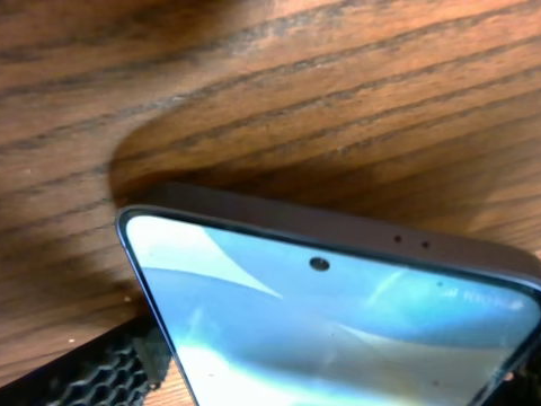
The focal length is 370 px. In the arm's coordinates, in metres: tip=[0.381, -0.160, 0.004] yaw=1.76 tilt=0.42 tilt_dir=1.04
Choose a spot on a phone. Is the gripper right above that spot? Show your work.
Phone: pixel (325, 308)
Spot straight below the gripper: (316, 333)
Offset right in the picture ~ 0.000 m
Offset up in the picture ~ 0.021 m
Picture right, in the arm's axes = (cos(yaw), sin(yaw)) = (cos(1.76), sin(1.76)) = (-0.188, 0.982)
Picture up, in the arm's axes = (-sin(yaw), cos(yaw)) = (-0.982, -0.188)
Move = offset right * picture right + offset up * picture up = 0.000 * (-0.188, 0.982) + 0.021 * (-0.982, -0.188) = (-0.021, -0.004) m
Target = tip + move = (0.381, -0.160) + (-0.021, -0.004) = (0.360, -0.164) m
Distance to move = sqrt((-0.021)**2 + (-0.004)**2) = 0.021 m
Lined up (within 0.02 m)? 0.021 >= 0.02, so no
